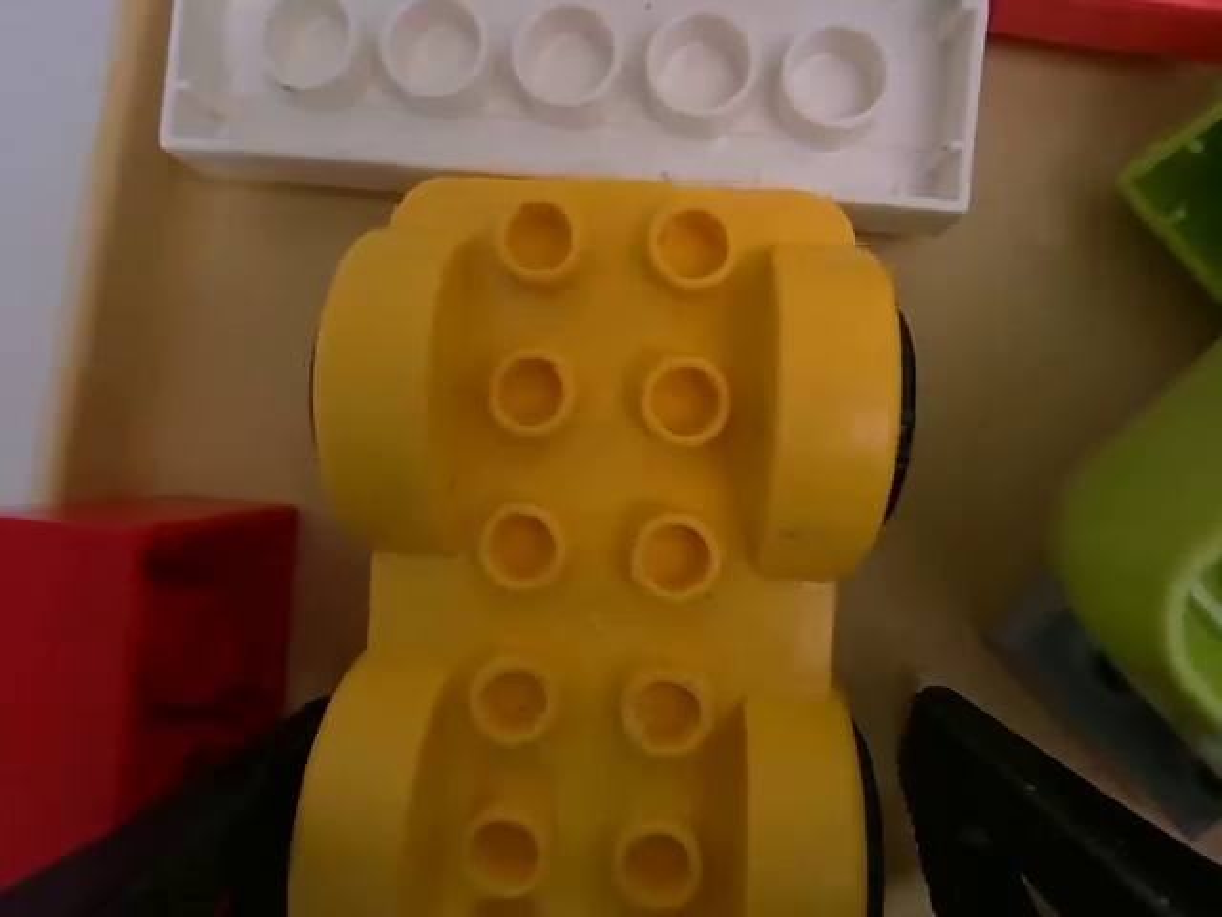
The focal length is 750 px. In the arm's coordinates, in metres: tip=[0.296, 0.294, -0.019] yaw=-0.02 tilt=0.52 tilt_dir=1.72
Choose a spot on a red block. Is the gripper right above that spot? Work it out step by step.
Red block: pixel (146, 610)
Going straight down, the gripper lands at: (631, 736)
Gap right in the image: about -0.044 m
Gap up in the image: about 0.019 m
Image right, in the arm's axes = (cos(yaw), sin(yaw)) = (cos(-0.02), sin(-0.02)) = (1.000, -0.020)
Image up, in the arm's axes = (-sin(yaw), cos(yaw)) = (0.020, 1.000)
Move = gap right * image right + gap up * image up = -0.044 * (1.000, -0.020) + 0.019 * (0.020, 1.000) = (-0.044, 0.020) m
Target = tip + move = (0.296, 0.294) + (-0.044, 0.020) = (0.252, 0.314) m
Distance to move = sqrt((-0.044)^2 + 0.020^2) = 0.048 m
Lined up (within 0.02 m)? 0.048 >= 0.02, so no
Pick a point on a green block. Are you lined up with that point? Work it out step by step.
Green block: pixel (1173, 186)
Going straight down, the gripper lands at: (631, 736)
Gap right in the image: about 0.067 m
Gap up in the image: about 0.067 m
Image right, in the arm's axes = (cos(yaw), sin(yaw)) = (cos(-0.02), sin(-0.02)) = (1.000, -0.020)
Image up, in the arm's axes = (-sin(yaw), cos(yaw)) = (0.020, 1.000)
Move = gap right * image right + gap up * image up = 0.067 * (1.000, -0.020) + 0.067 * (0.020, 1.000) = (0.068, 0.066) m
Target = tip + move = (0.296, 0.294) + (0.068, 0.066) = (0.364, 0.360) m
Distance to move = sqrt(0.068^2 + 0.066^2) = 0.095 m
Lined up (within 0.02 m)? 0.095 >= 0.02, so no
